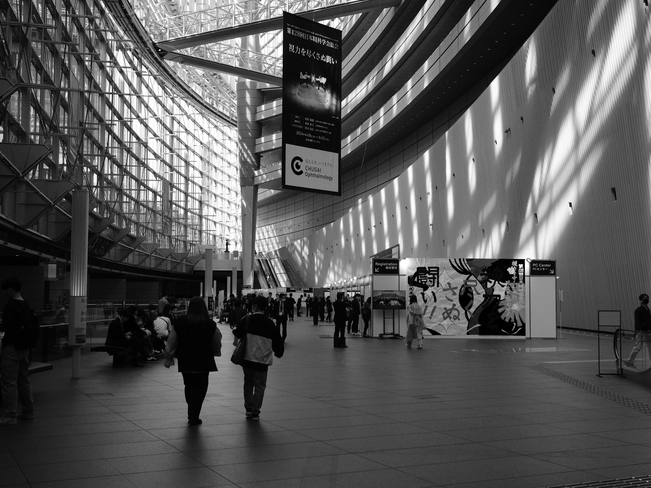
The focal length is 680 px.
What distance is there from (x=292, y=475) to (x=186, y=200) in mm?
58593

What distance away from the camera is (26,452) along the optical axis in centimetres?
585

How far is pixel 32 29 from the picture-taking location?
23.9 m

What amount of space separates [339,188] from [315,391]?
387 inches

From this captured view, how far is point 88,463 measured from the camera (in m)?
5.46

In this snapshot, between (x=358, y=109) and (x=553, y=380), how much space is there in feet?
152

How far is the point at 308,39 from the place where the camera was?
18419 mm

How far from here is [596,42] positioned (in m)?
21.5

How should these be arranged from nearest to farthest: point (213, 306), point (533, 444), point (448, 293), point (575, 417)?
1. point (533, 444)
2. point (575, 417)
3. point (448, 293)
4. point (213, 306)

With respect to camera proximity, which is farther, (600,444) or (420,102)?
(420,102)

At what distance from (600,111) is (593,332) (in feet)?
24.3

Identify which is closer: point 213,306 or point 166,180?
point 213,306

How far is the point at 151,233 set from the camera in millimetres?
51171

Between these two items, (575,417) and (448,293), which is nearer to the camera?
(575,417)

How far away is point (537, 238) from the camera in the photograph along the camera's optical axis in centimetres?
2663

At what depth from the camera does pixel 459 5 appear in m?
37.4

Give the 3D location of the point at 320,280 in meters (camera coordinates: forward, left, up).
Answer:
(69.19, 0.49, -3.69)

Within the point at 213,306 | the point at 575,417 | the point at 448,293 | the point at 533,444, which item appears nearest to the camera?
the point at 533,444

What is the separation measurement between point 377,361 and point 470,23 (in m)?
22.8

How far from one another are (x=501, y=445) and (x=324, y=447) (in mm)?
1601

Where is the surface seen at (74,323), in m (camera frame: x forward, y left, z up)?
(11.93, 4.42, -1.40)

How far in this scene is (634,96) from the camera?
1920 cm

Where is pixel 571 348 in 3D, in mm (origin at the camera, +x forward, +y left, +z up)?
(18135, -6537, -2777)
